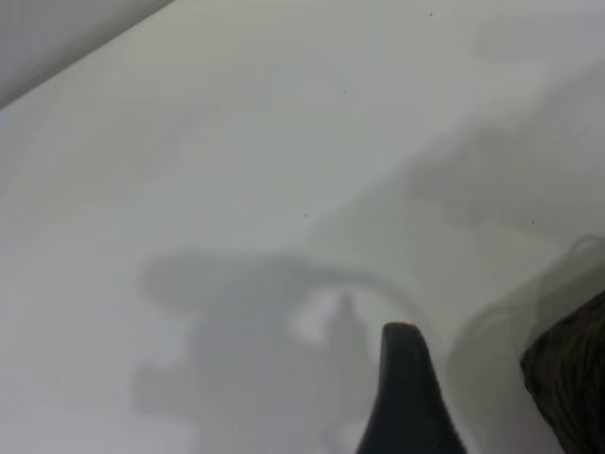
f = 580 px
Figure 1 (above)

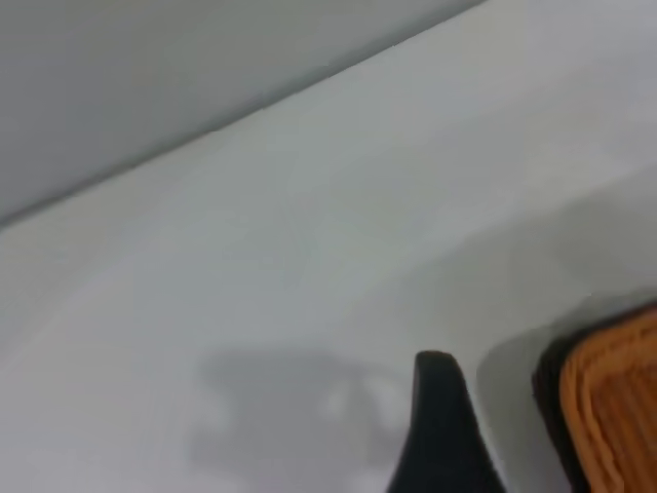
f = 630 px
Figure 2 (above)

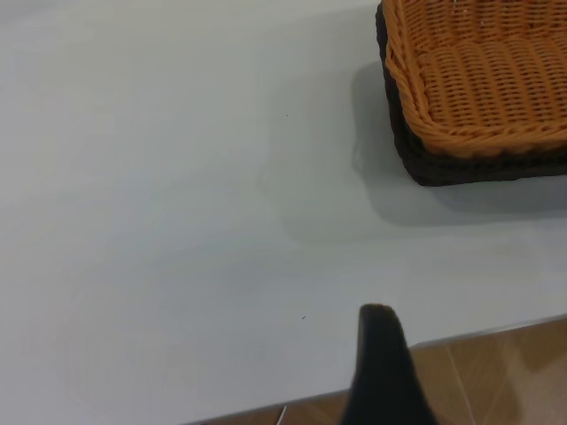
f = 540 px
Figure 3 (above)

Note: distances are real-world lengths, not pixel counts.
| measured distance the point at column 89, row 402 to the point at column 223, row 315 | 13 cm |
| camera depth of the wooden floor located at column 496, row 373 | 129 cm |
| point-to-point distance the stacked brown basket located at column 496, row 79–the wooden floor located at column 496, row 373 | 96 cm |
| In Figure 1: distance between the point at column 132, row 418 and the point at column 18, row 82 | 23 cm |
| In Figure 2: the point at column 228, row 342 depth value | 50 cm |
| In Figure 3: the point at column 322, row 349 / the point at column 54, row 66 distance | 43 cm |
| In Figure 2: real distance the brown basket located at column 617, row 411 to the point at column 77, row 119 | 45 cm |
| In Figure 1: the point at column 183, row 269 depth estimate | 36 cm |
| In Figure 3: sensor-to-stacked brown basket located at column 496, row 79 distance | 52 cm |
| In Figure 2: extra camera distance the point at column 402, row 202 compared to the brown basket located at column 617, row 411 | 10 cm |
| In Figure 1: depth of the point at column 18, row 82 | 38 cm |
